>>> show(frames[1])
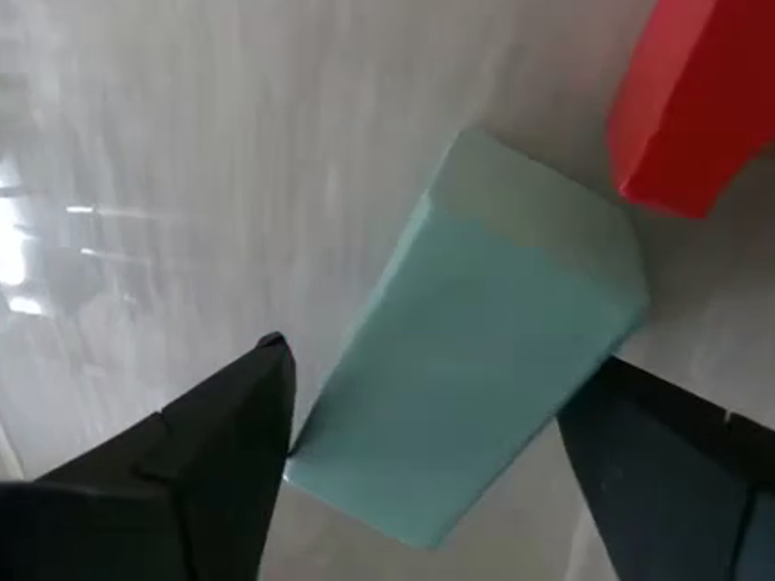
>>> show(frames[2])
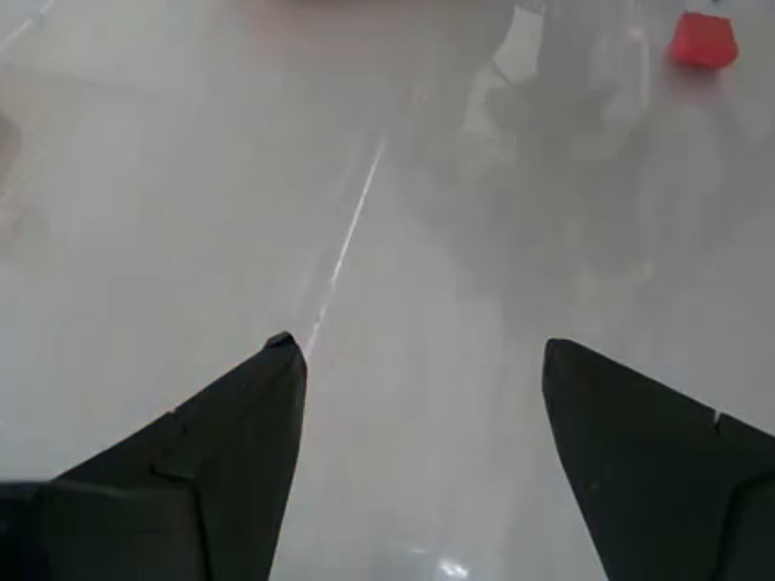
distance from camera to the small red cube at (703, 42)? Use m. It's roughly 0.361m from the lens.
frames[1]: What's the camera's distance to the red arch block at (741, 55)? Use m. The depth is 0.053m.
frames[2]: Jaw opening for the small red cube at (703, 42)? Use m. My estimate is 0.039m.
